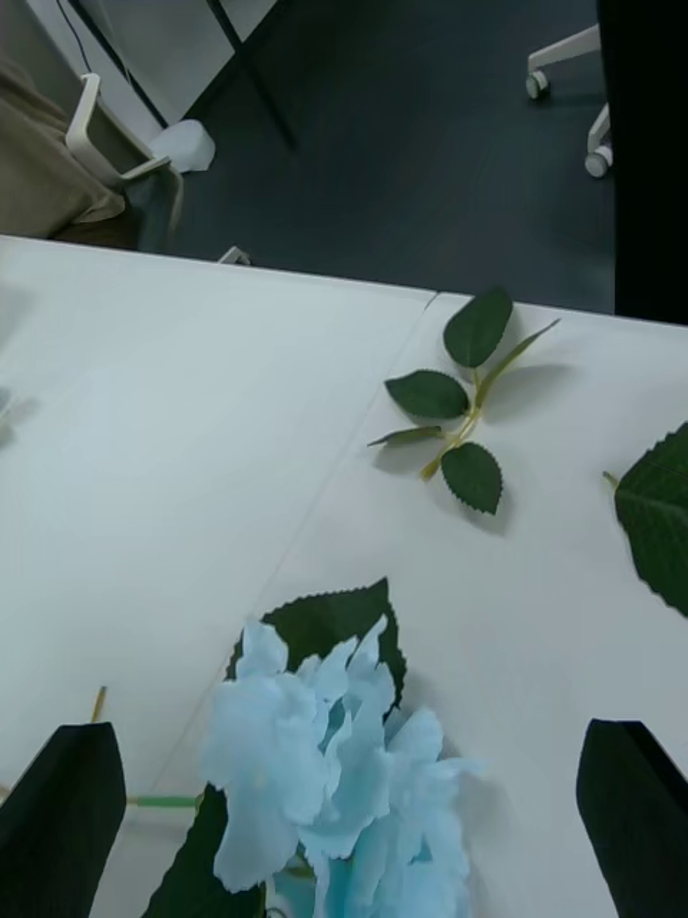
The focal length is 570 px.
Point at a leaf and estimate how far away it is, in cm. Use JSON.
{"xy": [472, 336], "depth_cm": 33.0}
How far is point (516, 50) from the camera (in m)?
1.62
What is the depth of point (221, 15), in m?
1.64
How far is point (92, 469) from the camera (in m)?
0.45
